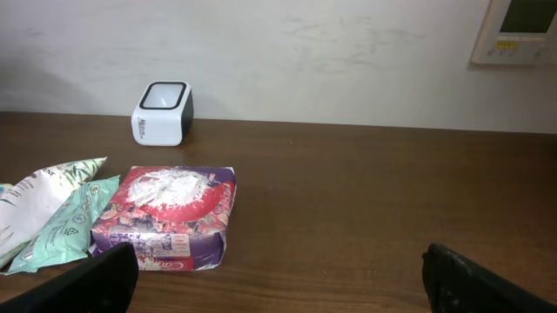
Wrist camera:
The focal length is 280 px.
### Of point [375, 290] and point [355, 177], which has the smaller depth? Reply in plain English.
Comparing how far point [375, 290] and point [355, 177] are from the camera, the nearer is point [375, 290].

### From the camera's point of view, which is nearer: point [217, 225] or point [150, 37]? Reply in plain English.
In the depth comparison of point [217, 225] and point [150, 37], the closer one is point [217, 225].

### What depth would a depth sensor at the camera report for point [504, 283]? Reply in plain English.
From the viewpoint of this photo, point [504, 283] is 2.6 inches away.

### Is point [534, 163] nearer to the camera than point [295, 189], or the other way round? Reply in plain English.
Looking at point [295, 189] and point [534, 163], the camera sits closer to point [295, 189].

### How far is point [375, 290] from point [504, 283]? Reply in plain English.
The real-world distance between point [375, 290] and point [504, 283] is approximately 9.2 inches.

